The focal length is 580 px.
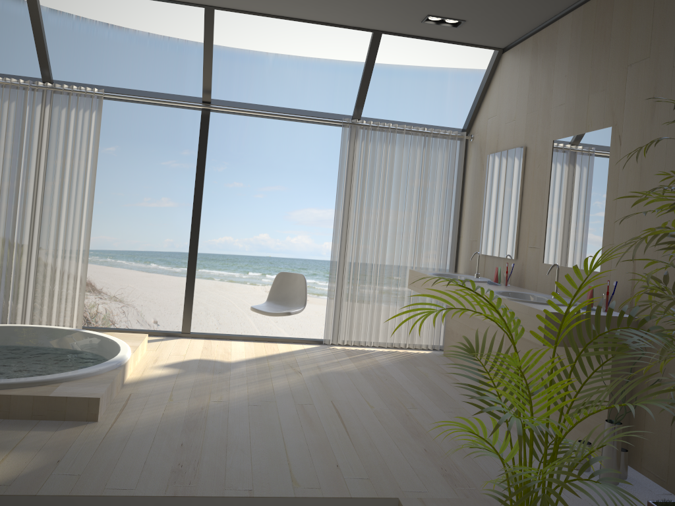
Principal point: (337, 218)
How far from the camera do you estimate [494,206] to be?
16.0ft

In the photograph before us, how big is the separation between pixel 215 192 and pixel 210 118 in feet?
6.28

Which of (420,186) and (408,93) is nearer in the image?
(420,186)

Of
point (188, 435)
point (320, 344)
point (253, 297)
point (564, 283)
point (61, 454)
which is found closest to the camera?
point (61, 454)

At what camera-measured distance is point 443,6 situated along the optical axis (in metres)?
4.20

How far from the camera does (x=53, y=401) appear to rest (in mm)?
2981

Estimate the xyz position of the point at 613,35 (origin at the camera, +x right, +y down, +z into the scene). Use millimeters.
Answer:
(1661, -1101, 3513)

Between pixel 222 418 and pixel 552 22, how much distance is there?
3.50 metres

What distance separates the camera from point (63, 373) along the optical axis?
327cm

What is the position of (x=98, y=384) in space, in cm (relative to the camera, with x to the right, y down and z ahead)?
(-133, 93, 324)

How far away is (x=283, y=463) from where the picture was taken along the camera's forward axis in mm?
2704

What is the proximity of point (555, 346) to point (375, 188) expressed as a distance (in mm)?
3774

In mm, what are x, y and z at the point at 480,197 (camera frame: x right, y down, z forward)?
(1282, -186, 5240)

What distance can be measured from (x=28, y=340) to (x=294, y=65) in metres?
12.4

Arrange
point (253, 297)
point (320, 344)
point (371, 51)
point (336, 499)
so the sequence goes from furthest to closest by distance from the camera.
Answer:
point (253, 297) > point (320, 344) > point (371, 51) > point (336, 499)

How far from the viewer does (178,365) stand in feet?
14.0

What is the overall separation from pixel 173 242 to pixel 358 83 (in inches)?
254

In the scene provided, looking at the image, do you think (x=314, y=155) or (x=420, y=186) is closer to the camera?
(x=420, y=186)

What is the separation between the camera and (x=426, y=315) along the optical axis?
1.99 m

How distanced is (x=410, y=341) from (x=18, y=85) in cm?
408

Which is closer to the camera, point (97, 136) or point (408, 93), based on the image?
point (97, 136)

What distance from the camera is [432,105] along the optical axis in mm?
15529

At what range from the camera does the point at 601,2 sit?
3.66 meters
